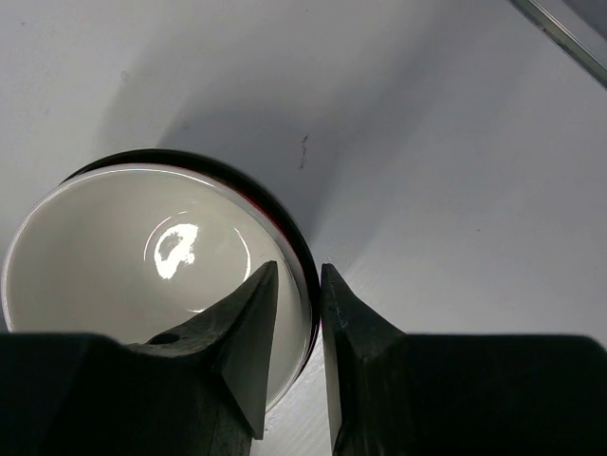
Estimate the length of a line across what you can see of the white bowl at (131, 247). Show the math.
Physical size ≈ 11.0 cm
Edge pixels: (21, 226), (311, 314)
Apparent size = √((311 - 21)² + (314 - 226)²) = 303 px
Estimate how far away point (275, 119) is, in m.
0.197
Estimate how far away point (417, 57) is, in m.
0.189
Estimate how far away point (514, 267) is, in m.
0.215
